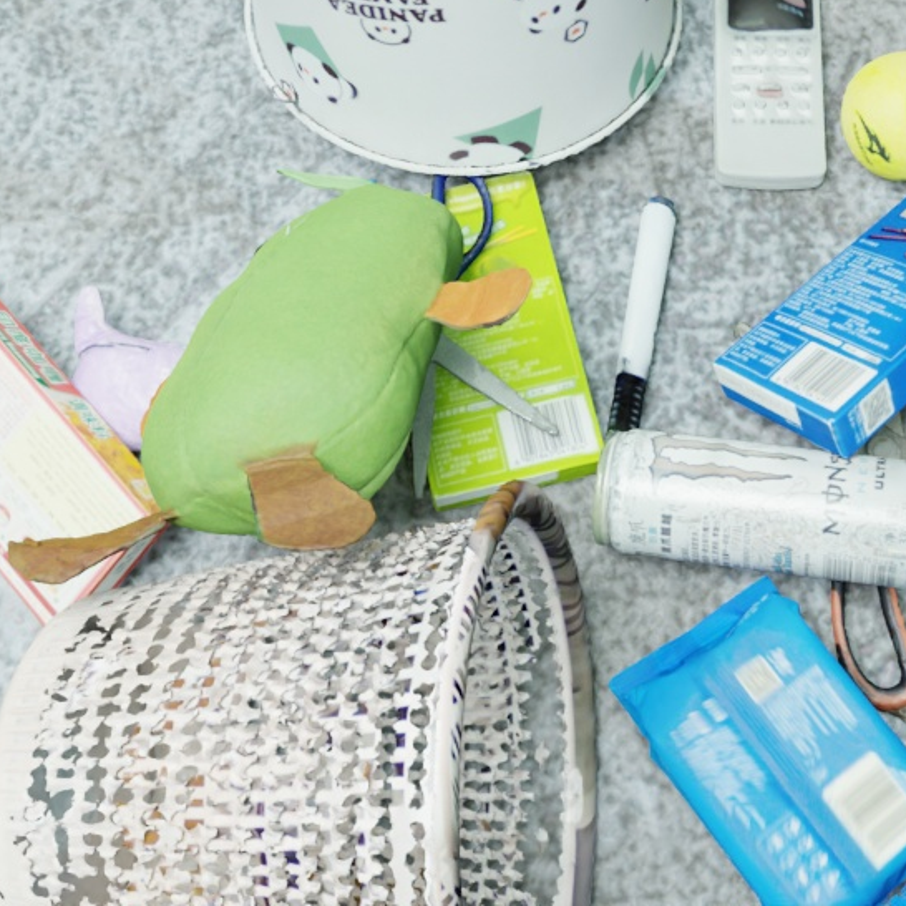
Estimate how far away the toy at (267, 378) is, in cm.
62.7
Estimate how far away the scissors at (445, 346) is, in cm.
72.6
